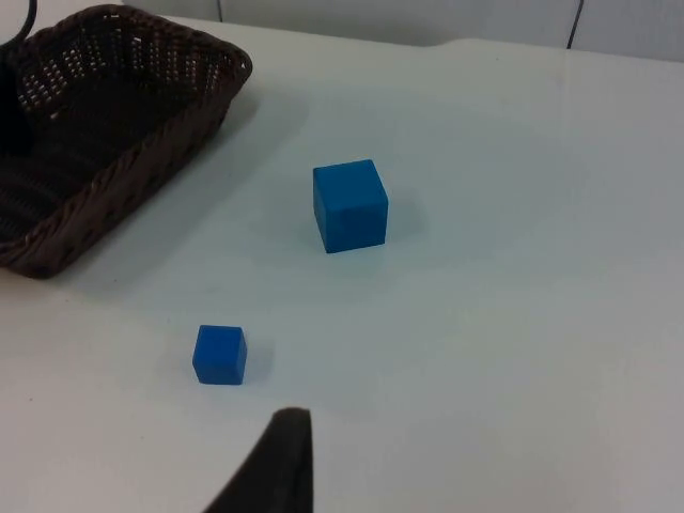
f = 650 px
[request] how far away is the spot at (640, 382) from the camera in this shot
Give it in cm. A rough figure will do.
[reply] roughly 45 centimeters
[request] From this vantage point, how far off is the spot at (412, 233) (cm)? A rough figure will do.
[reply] roughly 54 centimeters
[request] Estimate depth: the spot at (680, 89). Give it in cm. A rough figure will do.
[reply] roughly 67 centimeters
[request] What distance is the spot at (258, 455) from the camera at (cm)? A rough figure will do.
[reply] roughly 10 centimeters
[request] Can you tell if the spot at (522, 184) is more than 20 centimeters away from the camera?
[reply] yes
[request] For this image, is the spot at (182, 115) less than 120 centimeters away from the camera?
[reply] yes
